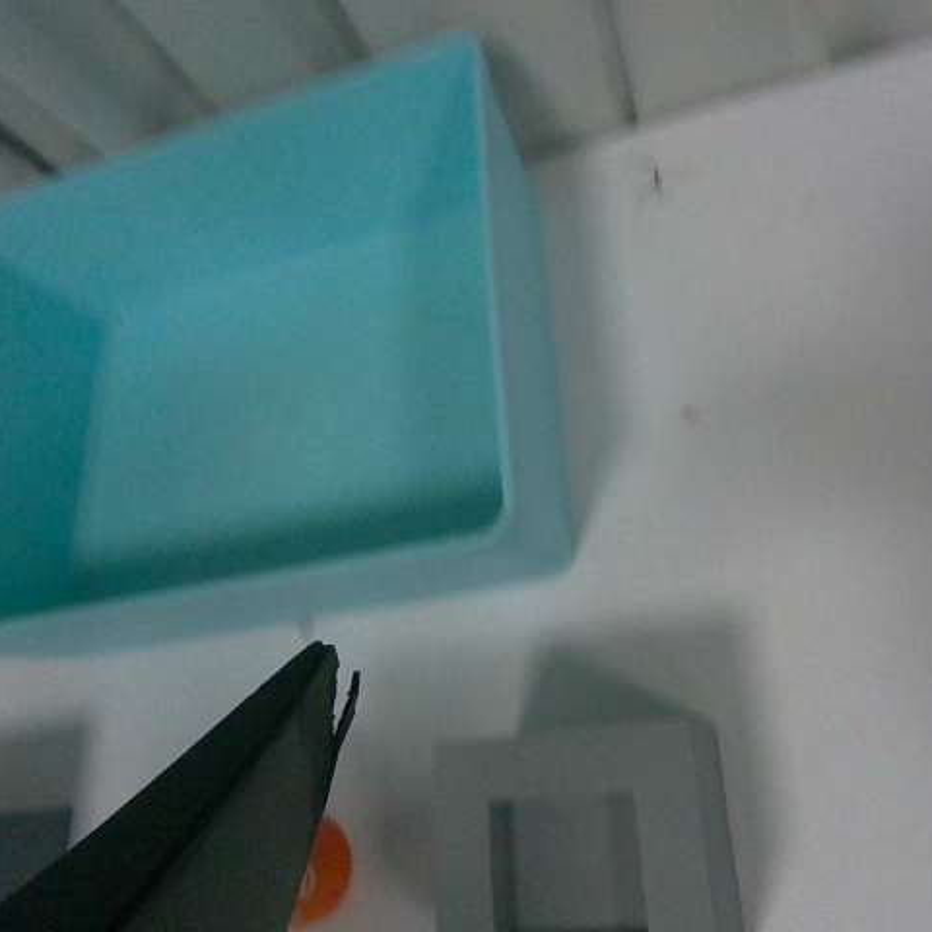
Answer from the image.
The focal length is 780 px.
Operator: How far forward, along the gripper's axis, is the square-recess cube at x=585, y=835 from the tips of the jaws?
a: 15 centimeters
b: 25 centimeters
c: 9 centimeters
Robot: c
Operator: In the camera on the hand, the square-recess cube at x=585, y=835 is how much up or down from the gripper center line?
a: up: 16 centimeters
b: down: 16 centimeters
Robot: b
